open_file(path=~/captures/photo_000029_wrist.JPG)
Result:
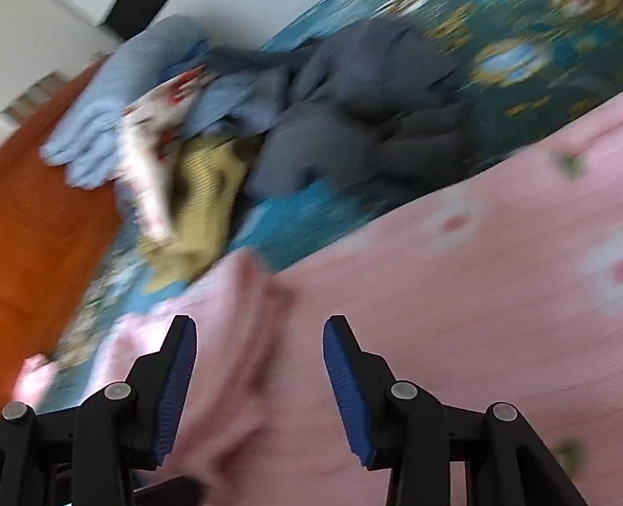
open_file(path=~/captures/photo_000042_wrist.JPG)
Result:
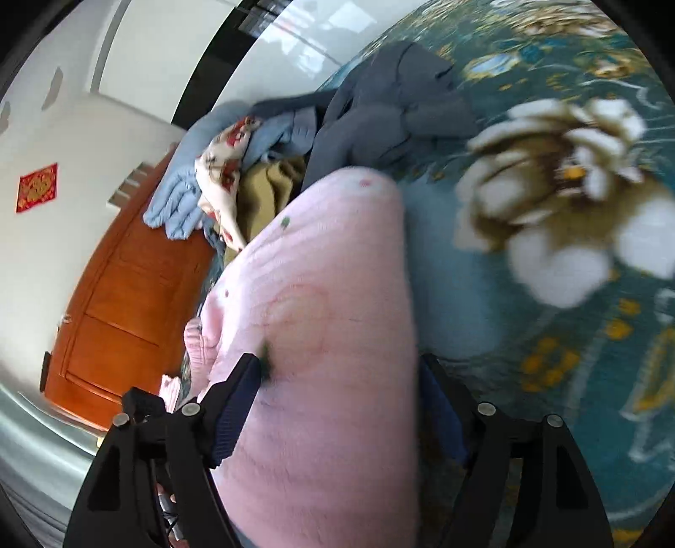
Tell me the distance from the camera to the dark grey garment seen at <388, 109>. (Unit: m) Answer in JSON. {"answer_m": 0.168}
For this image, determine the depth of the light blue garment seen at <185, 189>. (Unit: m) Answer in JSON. {"answer_m": 0.845}
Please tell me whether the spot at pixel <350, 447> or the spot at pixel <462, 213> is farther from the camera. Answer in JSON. {"answer": "spot at pixel <462, 213>"}
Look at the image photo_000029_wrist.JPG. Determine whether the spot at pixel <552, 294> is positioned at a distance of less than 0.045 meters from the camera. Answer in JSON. {"answer": false}
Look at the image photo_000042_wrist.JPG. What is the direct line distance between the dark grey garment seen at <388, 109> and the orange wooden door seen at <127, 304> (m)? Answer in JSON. {"answer_m": 1.139}
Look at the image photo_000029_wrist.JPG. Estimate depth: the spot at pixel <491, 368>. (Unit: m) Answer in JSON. {"answer_m": 0.116}
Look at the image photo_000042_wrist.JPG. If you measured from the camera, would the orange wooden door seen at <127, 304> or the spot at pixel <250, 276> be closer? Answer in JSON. {"answer": "spot at pixel <250, 276>"}
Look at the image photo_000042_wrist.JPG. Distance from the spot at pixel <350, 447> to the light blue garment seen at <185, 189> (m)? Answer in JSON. {"answer_m": 1.070}
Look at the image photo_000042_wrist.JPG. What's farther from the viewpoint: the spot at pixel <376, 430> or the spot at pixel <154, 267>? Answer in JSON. {"answer": "spot at pixel <154, 267>"}
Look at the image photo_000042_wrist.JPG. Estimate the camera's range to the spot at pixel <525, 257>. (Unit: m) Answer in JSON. {"answer_m": 0.103}
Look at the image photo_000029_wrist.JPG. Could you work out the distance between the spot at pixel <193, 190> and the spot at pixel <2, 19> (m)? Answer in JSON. {"answer_m": 1.960}
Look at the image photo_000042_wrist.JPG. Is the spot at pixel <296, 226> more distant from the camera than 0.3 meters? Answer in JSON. {"answer": false}
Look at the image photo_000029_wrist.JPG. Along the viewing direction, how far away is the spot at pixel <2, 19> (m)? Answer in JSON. {"answer_m": 1.010}
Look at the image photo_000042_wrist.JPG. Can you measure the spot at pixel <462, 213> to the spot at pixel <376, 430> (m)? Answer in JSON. {"answer_m": 0.135}
